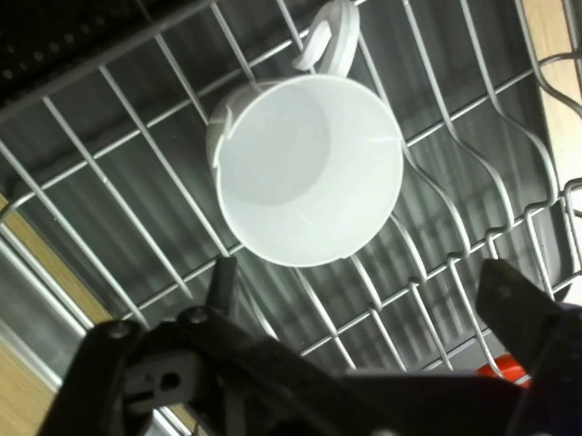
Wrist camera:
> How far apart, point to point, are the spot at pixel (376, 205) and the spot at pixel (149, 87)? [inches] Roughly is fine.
5 inches.
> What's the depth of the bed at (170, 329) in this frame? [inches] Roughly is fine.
No bed visible.
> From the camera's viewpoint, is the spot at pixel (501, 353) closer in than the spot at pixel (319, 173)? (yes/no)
No.
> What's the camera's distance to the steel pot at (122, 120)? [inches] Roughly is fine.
No steel pot in view.
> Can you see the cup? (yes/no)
Yes.
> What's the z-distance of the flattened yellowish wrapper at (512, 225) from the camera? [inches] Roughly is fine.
Not in this picture.
